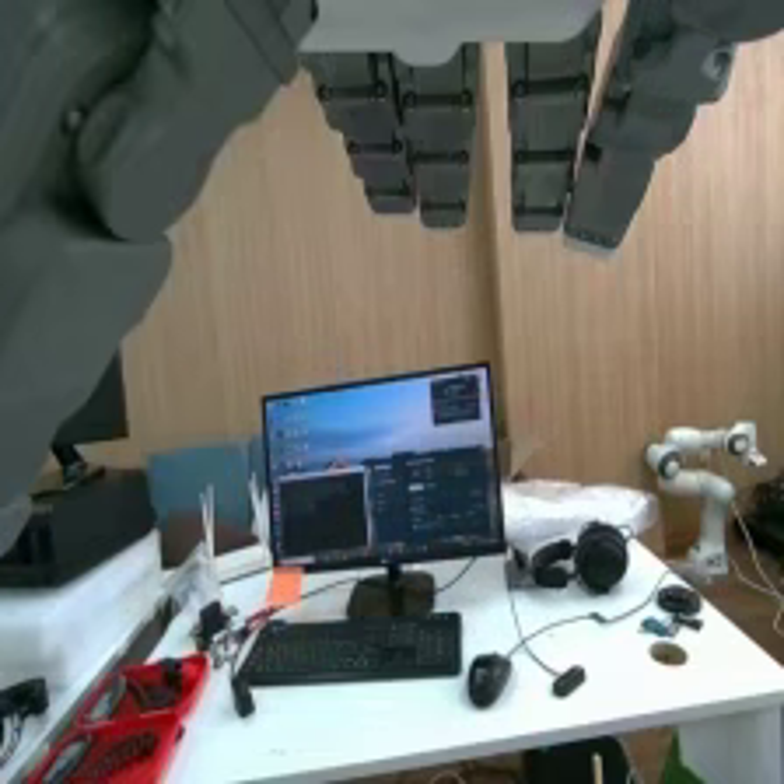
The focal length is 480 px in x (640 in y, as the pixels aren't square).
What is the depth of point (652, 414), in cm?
273.3
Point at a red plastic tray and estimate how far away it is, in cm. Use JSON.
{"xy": [148, 687], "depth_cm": 95.1}
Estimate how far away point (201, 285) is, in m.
2.781
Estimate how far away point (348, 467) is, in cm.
113.4
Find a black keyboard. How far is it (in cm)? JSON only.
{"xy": [351, 649], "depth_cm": 97.3}
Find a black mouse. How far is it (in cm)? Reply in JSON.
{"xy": [488, 680], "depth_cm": 81.9}
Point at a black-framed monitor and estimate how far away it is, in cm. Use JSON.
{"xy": [383, 474], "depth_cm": 112.2}
